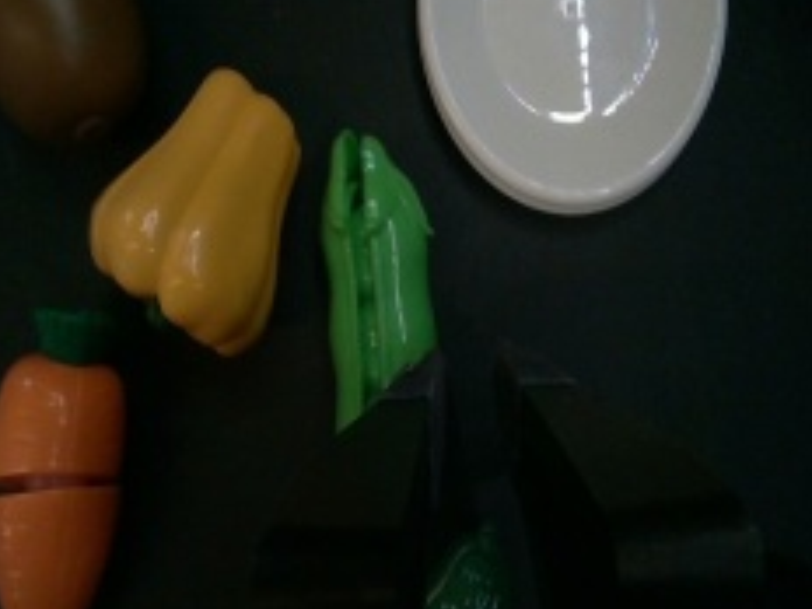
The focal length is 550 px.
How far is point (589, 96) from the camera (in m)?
0.19
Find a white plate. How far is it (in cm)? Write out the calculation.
Location: (589, 29)
Edge pixels: (421, 38), (722, 38)
Apparent size = 722 − 421 = 301 px
Real size ≈ 10.4 cm
Depth = focal length × real size / apparent size = 550 × 10.4 / 301 = 19.0 cm
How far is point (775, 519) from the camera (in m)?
0.19
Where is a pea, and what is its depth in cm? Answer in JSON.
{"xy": [369, 274], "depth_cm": 16.5}
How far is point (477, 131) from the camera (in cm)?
18.3
